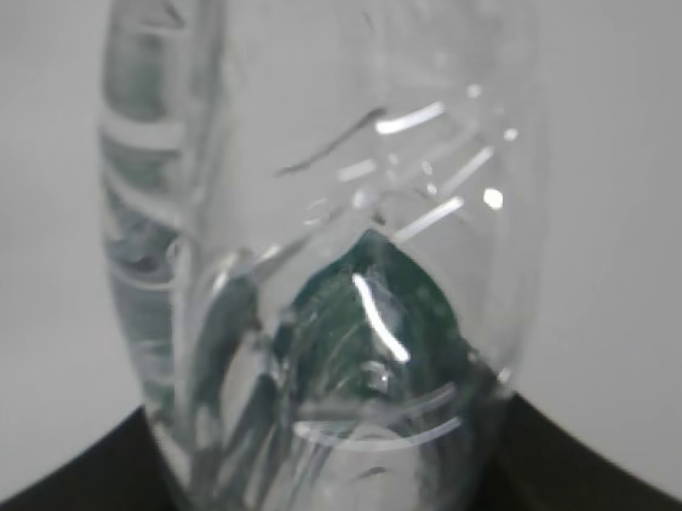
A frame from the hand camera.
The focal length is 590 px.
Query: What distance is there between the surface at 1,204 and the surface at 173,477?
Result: 24.0 centimetres.
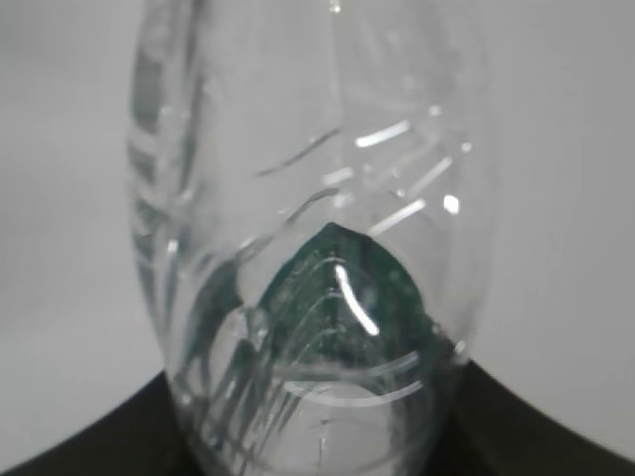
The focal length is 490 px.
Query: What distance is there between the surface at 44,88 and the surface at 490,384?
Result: 26.1 centimetres.
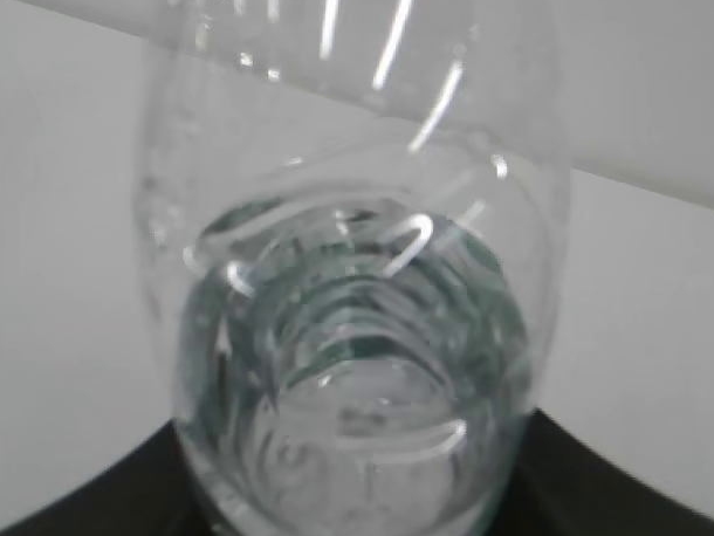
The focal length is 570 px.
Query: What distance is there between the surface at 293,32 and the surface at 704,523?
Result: 36.0 centimetres.
